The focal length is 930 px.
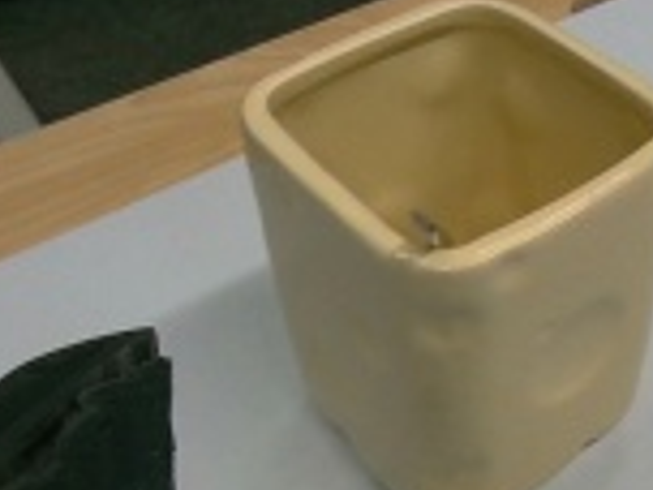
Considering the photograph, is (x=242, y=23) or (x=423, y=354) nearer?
(x=423, y=354)

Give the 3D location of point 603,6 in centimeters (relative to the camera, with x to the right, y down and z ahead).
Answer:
(13.4, -11.5, 44.3)

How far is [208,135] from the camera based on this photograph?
43.7 centimetres

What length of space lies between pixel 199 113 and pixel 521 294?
0.930 ft

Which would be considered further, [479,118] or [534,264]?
[479,118]

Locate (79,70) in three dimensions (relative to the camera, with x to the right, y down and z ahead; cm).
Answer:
(-37.2, -26.6, 158.8)

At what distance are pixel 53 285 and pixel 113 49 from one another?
133.2cm

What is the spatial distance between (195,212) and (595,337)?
188mm

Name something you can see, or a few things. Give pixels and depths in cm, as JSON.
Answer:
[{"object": "cup", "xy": [470, 260], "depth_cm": 17.9}]

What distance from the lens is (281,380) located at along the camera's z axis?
30.3 cm

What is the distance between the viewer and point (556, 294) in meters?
0.197

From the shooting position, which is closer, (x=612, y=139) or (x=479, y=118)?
(x=612, y=139)

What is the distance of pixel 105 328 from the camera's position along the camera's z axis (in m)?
0.330

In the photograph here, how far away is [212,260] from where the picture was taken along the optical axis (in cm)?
34.7

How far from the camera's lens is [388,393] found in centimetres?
22.0

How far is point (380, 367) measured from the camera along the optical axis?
0.711 feet

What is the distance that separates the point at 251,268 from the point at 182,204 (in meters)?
0.047

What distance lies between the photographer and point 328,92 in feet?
0.786
